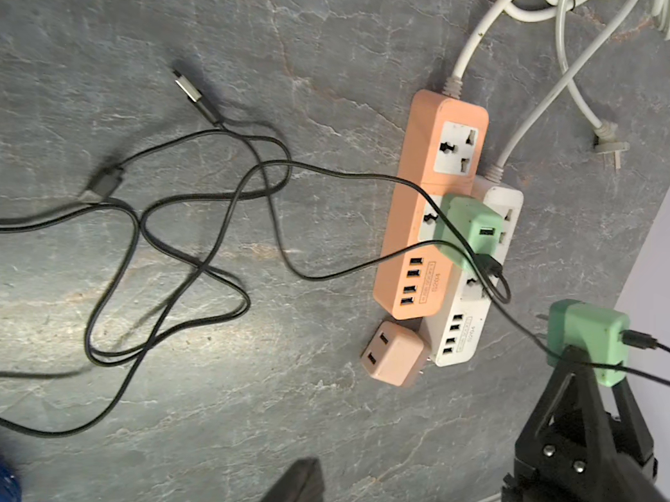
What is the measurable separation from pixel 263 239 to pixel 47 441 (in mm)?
153

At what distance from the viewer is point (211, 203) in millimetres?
278

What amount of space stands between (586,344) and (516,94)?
212 mm

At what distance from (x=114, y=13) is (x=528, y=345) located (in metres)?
0.469

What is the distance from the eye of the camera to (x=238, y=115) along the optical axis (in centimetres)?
26.4

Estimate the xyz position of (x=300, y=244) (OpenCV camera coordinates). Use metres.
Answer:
(-0.019, -0.005, 0.311)

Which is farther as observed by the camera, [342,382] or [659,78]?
[659,78]

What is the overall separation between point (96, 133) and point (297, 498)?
21.1 cm

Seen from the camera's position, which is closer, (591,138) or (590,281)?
(591,138)

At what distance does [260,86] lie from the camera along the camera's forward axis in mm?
262

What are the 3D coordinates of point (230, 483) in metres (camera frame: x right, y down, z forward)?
(-0.072, 0.164, 0.367)

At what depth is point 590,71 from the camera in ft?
1.194

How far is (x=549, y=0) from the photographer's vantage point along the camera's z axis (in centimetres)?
29.5

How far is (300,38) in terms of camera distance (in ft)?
0.851

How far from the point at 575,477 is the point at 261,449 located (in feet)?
0.780

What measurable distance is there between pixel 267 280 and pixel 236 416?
0.330 ft

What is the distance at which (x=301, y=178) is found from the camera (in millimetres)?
293

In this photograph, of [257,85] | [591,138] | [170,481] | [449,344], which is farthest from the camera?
[591,138]

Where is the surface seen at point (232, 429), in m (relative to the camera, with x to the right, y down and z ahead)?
(-0.067, 0.120, 0.347)

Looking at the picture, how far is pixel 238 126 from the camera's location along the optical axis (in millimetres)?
267

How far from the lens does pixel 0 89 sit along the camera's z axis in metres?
0.226

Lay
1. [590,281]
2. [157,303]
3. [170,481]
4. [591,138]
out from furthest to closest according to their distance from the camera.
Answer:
[590,281] > [591,138] > [170,481] > [157,303]

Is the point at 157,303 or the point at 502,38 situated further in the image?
the point at 502,38
